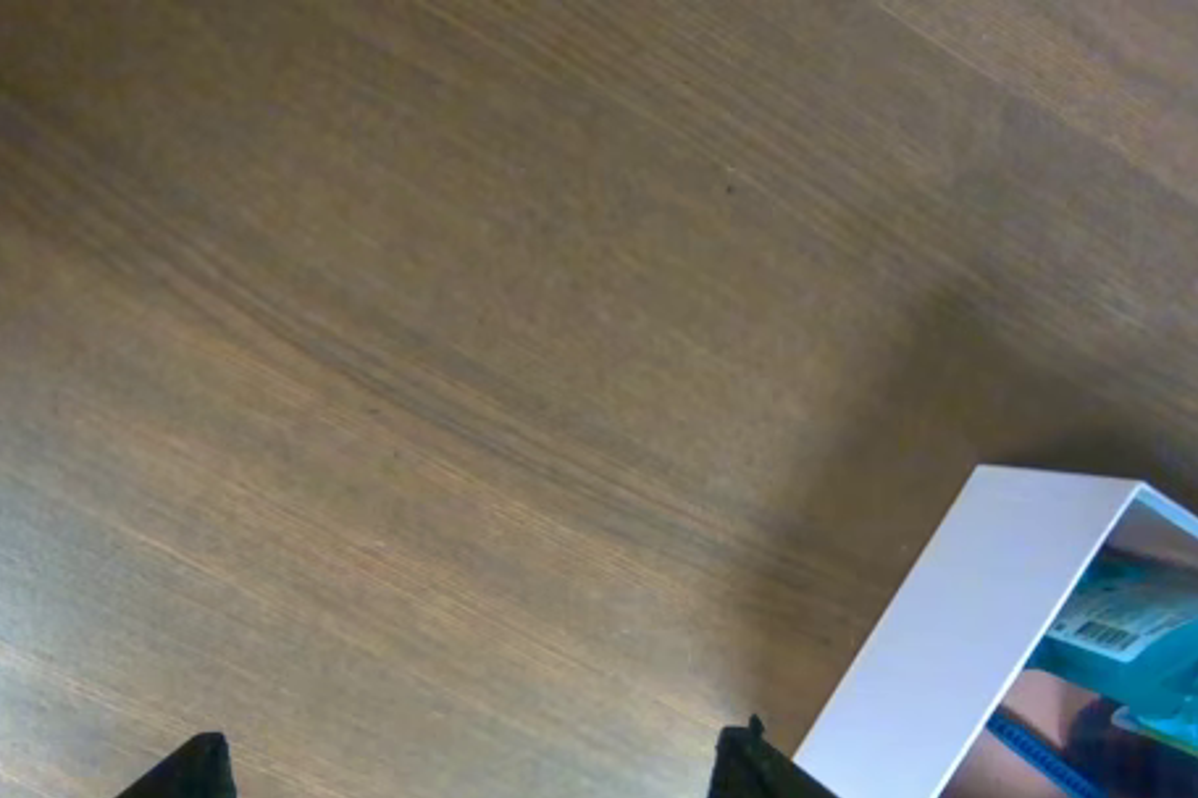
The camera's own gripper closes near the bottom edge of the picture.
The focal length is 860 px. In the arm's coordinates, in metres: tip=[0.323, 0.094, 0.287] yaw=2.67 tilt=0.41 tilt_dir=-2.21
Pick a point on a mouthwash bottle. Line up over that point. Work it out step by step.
Mouthwash bottle: at (1194, 654)
Going straight down, the gripper lands at: (428, 515)
Error right in the image ≈ 0.273 m
Error up in the image ≈ -0.038 m
Image right, in the arm's axes = (cos(yaw), sin(yaw)) = (cos(2.67), sin(2.67)) = (-0.891, 0.454)
Image up, in the arm's axes = (-sin(yaw), cos(yaw)) = (-0.454, -0.891)
Move = error right * image right + error up * image up = 0.273 * (-0.891, 0.454) + (-0.038) * (-0.454, -0.891) = (-0.226, 0.158) m
New position = tip + move = (0.323, 0.094) + (-0.226, 0.158) = (0.097, 0.252) m
Length of the move = sqrt((-0.226)^2 + 0.158^2) = 0.276 m
Lined up to begin with (within 0.02 m)? 0.276 >= 0.02, so no
